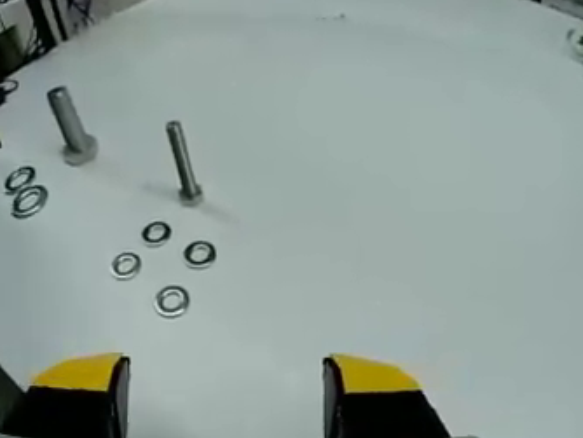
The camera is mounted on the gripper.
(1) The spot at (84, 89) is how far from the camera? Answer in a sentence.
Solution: The spot at (84, 89) sits about 0.384 m away.
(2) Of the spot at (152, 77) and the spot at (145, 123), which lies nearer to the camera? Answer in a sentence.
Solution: The spot at (145, 123) sits closer.
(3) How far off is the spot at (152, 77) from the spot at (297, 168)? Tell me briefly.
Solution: Best guess: 0.241 m.
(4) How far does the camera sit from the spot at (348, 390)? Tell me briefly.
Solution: Looks like 0.096 m.
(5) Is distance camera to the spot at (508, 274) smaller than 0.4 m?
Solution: yes
